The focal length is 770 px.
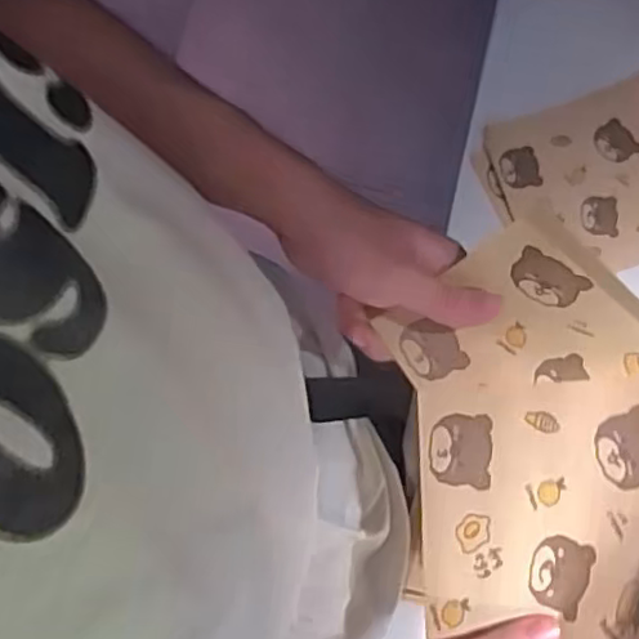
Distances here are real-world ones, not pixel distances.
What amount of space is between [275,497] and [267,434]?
2.8 cm

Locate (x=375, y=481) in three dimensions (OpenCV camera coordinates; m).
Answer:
(0.037, 0.098, 0.463)

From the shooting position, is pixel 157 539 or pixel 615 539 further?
pixel 615 539

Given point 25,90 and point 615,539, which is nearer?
point 25,90

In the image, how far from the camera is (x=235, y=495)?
1.084 feet

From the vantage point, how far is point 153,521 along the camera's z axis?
29.3 cm

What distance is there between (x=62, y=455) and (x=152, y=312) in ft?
0.23

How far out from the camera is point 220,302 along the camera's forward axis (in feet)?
1.14

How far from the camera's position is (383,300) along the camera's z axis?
1.270ft

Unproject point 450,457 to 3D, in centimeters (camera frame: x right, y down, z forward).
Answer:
(6.6, 6.9, 37.2)

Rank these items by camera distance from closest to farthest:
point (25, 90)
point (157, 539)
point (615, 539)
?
point (25, 90) < point (157, 539) < point (615, 539)

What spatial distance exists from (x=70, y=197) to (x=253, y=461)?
5.18 inches

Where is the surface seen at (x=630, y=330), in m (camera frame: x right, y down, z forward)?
(0.157, 0.005, 0.364)

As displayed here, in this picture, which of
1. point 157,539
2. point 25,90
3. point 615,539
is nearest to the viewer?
point 25,90

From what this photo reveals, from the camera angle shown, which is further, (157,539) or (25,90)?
(157,539)

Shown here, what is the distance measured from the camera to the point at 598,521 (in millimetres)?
336

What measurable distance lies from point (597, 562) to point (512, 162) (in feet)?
1.24

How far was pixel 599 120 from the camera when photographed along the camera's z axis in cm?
61.4

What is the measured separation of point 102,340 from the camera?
11.17 inches

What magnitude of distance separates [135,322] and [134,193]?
4.9cm

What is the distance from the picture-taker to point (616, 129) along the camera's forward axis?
607 millimetres

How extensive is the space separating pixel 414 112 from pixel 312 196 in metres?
1.62

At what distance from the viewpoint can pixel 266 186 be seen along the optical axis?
1.299 ft
